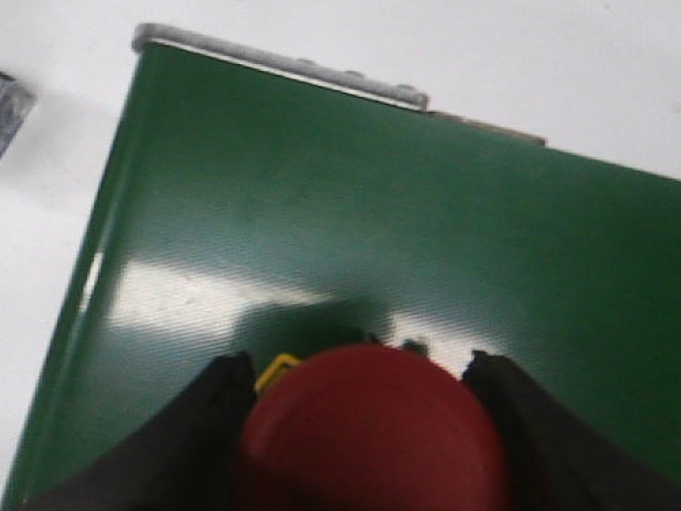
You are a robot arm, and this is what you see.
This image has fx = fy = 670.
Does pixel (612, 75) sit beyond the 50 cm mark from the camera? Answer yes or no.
No

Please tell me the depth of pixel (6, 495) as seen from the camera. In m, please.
It's 0.165 m away.

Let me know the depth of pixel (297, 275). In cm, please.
About 17.0 cm.

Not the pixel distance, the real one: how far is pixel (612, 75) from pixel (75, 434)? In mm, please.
~218 mm

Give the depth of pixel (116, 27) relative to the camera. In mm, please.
Estimated at 250 mm.

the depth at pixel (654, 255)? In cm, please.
Depth: 17.2 cm.

